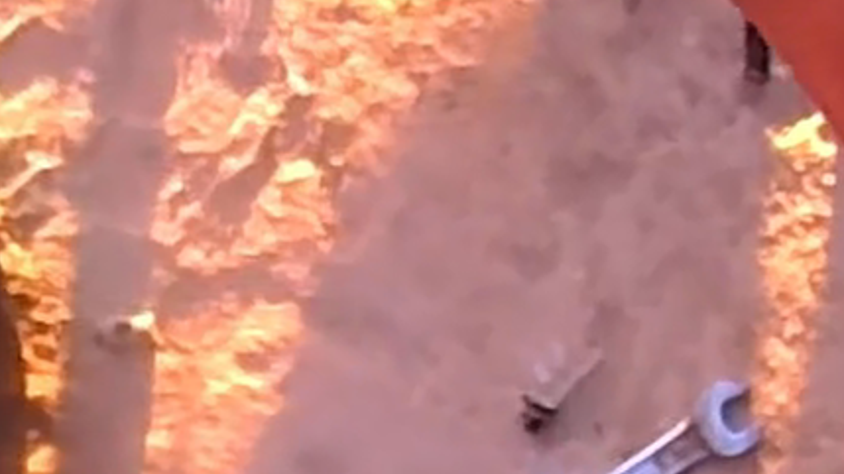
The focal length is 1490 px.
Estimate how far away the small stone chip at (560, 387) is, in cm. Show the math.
Edge pixels: (600, 349), (523, 429)
Actual size ≈ 4.2 cm
Size in pixels = √((600 − 523)² + (429 − 349)²) = 111 px
Depth = focal length × actual size / size in pixels = 1490 × 4.2 / 111 = 56.4 cm
